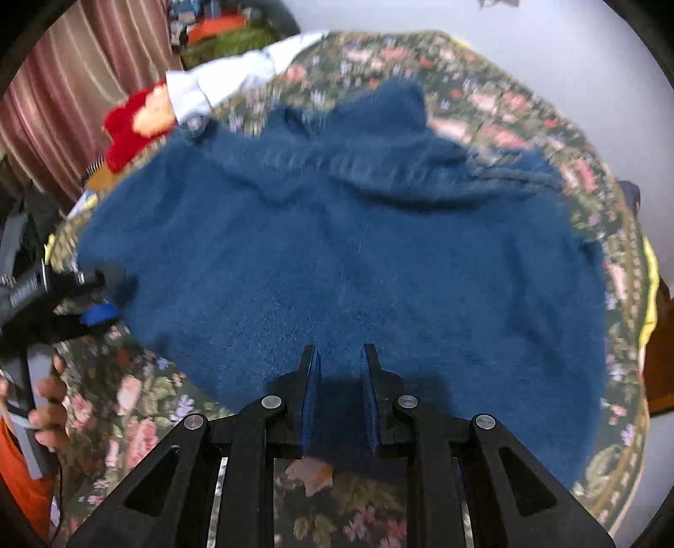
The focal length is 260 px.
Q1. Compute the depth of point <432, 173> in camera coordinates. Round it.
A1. 16 centimeters.

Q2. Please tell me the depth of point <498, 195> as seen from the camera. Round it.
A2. 13 centimeters.

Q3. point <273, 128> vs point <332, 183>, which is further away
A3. Point <273, 128>.

